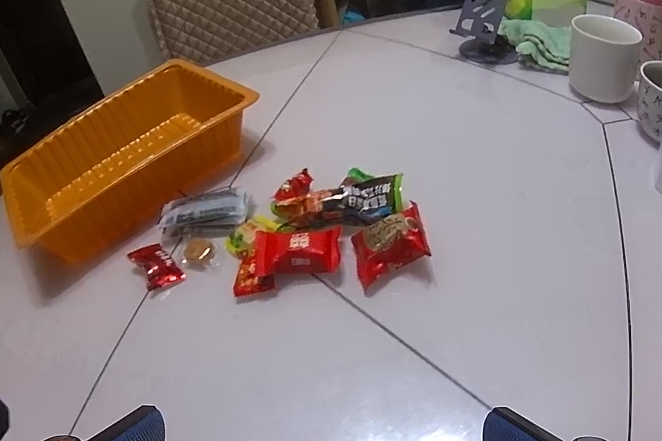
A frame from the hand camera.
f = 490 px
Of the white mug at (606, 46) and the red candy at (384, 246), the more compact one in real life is the red candy.
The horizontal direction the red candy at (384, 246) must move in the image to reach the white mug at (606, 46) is right.
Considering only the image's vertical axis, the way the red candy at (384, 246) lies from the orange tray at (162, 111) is down.
